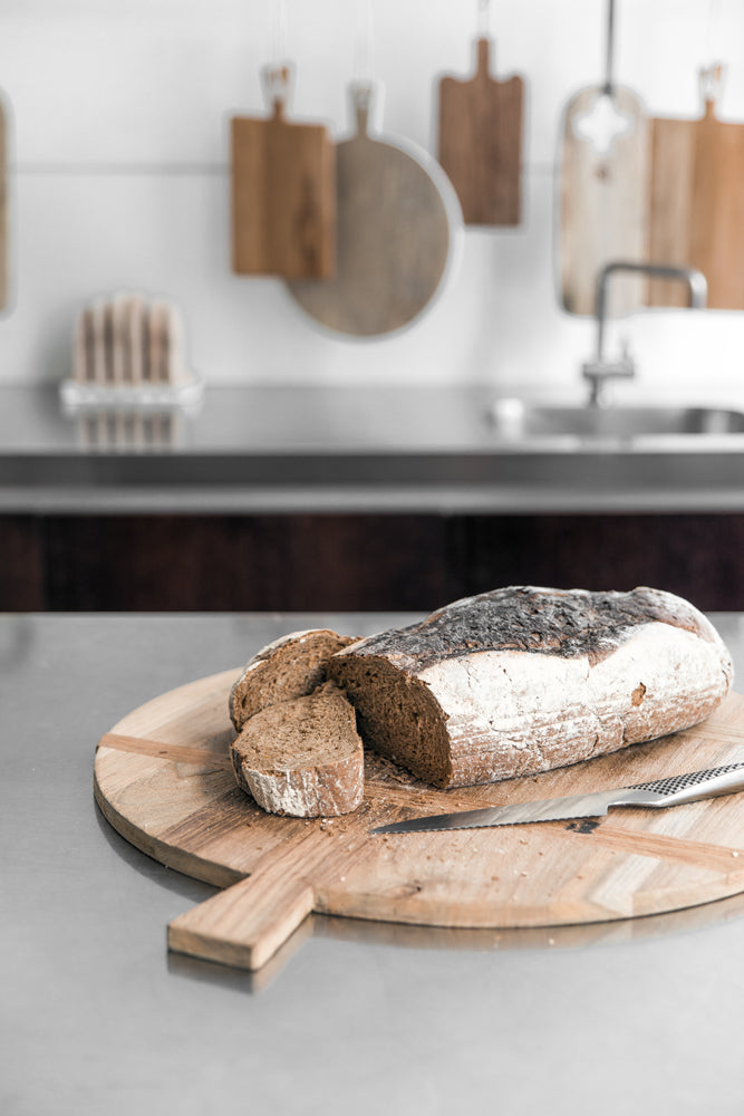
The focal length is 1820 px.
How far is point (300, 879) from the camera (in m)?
0.935
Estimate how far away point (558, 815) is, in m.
0.993
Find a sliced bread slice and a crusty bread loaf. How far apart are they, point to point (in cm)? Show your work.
Sliced bread slice: at (283, 671), depth ≈ 110.4 cm
Crusty bread loaf: at (532, 681), depth ≈ 105.5 cm
Difference in the image plane ≈ 14.7 cm
Depth difference = 110.4 − 105.5 = 4.9 cm
Distance = √(difference in the image plane² + depth difference²) = √(14.7² + 4.9²) = 15.5 cm
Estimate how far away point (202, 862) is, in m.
0.955
